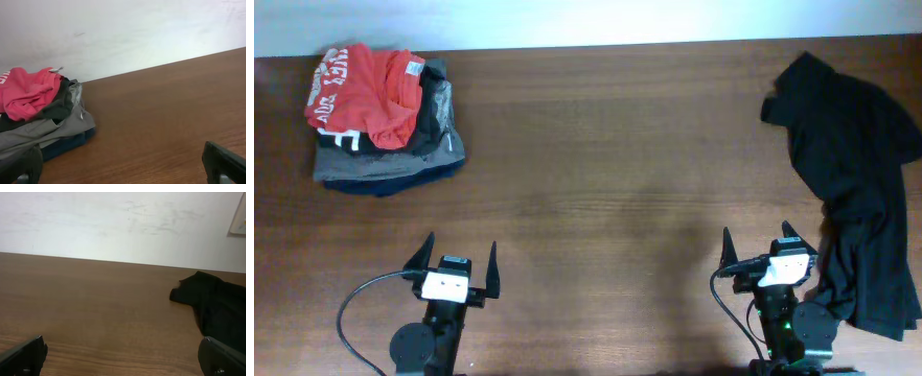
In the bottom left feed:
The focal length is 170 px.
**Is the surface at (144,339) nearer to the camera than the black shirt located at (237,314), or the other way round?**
the surface at (144,339)

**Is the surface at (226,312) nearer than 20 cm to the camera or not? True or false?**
false

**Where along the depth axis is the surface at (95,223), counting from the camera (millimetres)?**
556 mm

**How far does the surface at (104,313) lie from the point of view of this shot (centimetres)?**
36.8 cm

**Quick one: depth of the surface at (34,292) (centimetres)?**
41.9 cm

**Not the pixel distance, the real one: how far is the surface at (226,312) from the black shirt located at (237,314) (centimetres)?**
2.3 cm

